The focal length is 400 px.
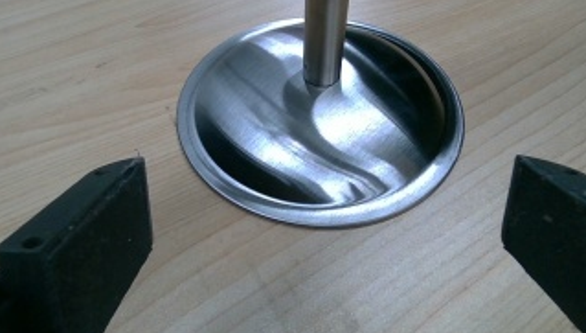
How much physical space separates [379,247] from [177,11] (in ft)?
0.66

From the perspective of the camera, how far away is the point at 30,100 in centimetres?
21.4

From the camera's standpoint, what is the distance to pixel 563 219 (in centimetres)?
7.4

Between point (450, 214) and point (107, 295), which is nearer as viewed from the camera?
point (107, 295)

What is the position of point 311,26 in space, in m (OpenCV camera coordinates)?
(0.008, -0.060, 0.170)

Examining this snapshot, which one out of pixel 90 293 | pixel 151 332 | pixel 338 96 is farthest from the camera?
pixel 338 96

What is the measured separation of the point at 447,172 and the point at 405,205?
28 millimetres

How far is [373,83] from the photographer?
0.698 ft

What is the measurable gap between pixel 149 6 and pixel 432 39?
0.617ft

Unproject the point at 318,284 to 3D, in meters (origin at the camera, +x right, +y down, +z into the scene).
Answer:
(0.010, 0.045, 0.156)

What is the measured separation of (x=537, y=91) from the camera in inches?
8.63

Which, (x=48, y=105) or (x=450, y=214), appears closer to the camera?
(x=450, y=214)

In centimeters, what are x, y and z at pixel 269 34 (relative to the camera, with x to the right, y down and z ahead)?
(-1.5, -8.1, 23.9)

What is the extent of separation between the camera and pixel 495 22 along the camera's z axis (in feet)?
0.84

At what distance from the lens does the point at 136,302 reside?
0.15 m

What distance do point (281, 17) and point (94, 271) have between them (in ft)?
0.72

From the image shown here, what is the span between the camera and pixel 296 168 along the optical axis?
0.599ft

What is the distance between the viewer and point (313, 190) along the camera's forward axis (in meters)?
0.18

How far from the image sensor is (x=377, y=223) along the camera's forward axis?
17.2 centimetres

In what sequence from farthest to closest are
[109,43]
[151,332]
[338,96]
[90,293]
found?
[109,43]
[338,96]
[151,332]
[90,293]

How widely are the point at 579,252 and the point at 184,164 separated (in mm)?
157
